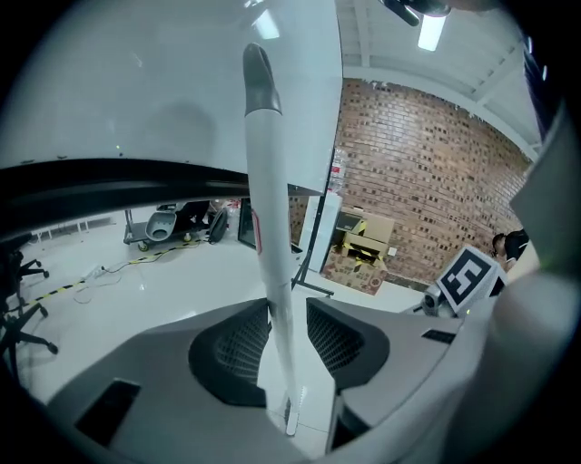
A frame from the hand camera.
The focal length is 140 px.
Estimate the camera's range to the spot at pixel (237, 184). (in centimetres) 9.8 centimetres.
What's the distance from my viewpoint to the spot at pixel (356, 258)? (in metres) 1.142 metres.
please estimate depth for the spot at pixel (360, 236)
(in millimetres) 1155 millimetres.
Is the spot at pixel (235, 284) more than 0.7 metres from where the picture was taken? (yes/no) Yes.
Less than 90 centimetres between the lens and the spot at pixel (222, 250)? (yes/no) No.
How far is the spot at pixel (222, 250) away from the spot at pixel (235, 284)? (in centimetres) 55.6 centimetres.
